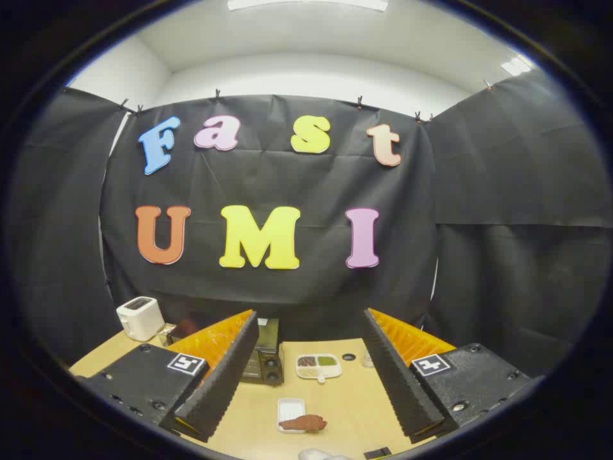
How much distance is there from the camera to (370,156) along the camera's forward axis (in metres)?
0.999

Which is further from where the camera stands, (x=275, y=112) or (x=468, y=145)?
(x=275, y=112)

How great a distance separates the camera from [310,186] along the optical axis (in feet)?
3.132

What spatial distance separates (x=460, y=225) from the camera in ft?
2.699

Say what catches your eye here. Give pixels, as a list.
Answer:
- light wooden table [346,402]

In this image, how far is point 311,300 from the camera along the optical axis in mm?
902

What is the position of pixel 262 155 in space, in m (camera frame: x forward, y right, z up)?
(0.935, -0.220, 0.419)

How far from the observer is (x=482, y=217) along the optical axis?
66.7 cm

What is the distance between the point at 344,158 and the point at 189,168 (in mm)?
800

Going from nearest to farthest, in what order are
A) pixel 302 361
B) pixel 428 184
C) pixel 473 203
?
pixel 302 361
pixel 473 203
pixel 428 184

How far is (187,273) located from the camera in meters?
0.850

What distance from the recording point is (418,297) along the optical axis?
3.085 feet

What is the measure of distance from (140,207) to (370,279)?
1297 mm

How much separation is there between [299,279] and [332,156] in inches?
27.61

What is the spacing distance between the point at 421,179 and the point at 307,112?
0.778m

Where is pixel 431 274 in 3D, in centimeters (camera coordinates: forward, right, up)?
(95.7, 68.5, -27.9)

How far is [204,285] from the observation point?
85.6 cm
